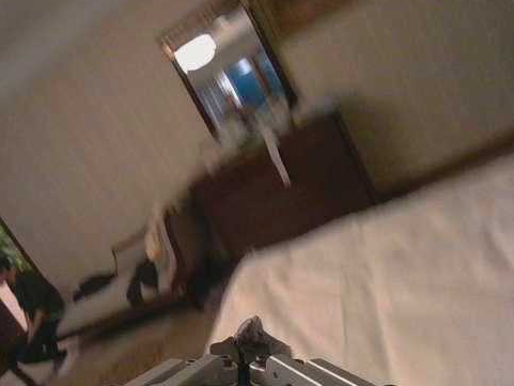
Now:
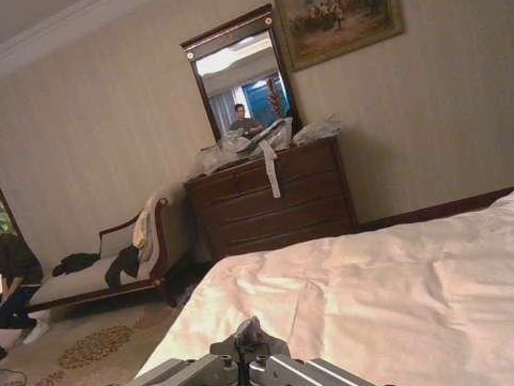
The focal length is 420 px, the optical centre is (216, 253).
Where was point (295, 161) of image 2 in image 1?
[300, 145]
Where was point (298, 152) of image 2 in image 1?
[302, 135]
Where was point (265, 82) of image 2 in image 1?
[252, 66]
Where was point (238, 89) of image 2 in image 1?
[223, 76]
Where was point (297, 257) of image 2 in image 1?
[328, 246]
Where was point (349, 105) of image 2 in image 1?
[344, 72]
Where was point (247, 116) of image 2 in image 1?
[238, 103]
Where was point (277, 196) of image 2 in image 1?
[287, 183]
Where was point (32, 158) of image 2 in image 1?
[31, 188]
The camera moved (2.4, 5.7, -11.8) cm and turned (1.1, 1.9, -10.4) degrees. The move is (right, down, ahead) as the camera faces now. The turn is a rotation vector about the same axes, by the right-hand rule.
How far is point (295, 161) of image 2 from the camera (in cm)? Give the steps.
In image 1: (300, 145)
Lens distortion: small
With the camera's turn undone = (300, 145) rotated by (-1.1, -1.9, 10.4) degrees = (302, 170)
Disparity in y = 170 - 161 = 9 px, too small to triangulate
Depth ~ 298.3 cm
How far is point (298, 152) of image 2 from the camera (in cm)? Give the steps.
In image 1: (302, 135)
Lens distortion: small
With the camera's turn undone = (302, 135) rotated by (-1.1, -1.9, 10.4) degrees = (306, 160)
Disparity in x = 306 - 298 = 8 px, too small to triangulate
Depth ~ 295.9 cm
